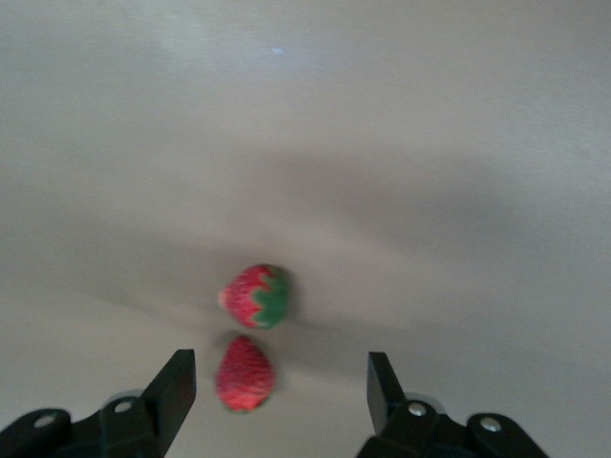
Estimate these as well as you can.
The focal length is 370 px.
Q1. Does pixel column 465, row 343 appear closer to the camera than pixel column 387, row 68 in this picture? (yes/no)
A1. No.

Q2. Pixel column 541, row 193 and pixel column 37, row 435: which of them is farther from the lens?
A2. Pixel column 541, row 193.

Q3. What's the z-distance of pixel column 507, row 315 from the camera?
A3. 198 mm.

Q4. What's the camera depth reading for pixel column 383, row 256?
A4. 191 mm.

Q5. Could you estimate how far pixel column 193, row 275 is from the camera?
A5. 201 mm.

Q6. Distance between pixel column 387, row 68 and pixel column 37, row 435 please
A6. 177 mm.

